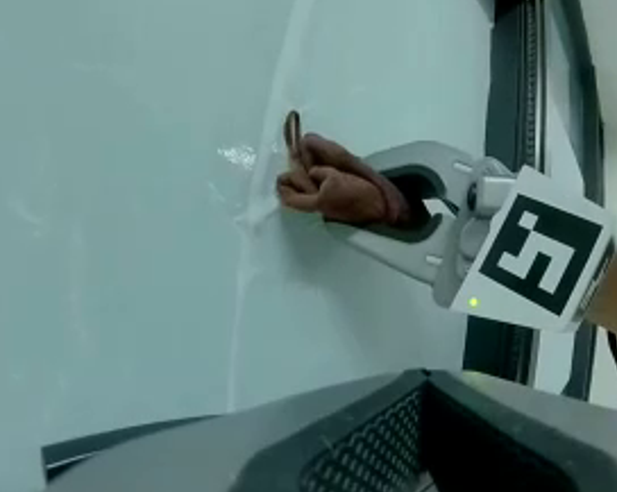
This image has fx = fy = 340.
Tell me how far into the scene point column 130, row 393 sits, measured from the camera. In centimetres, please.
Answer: 21.0
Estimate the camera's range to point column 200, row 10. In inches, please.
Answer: 8.1
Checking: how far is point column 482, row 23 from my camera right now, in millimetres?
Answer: 479
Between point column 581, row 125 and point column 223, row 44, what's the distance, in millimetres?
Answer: 2312
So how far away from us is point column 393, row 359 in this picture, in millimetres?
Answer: 376
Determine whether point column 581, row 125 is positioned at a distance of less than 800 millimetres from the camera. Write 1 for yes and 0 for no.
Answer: 0
